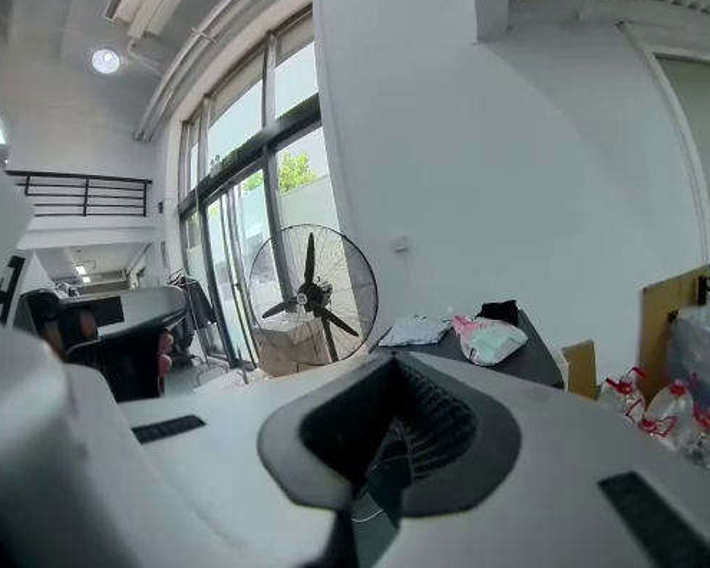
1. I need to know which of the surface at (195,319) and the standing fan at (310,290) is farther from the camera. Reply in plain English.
That's the surface at (195,319).
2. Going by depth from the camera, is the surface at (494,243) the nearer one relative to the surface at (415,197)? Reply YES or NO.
YES
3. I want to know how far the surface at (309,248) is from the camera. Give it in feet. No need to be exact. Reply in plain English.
5 ft.
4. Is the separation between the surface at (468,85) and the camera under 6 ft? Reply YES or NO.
YES
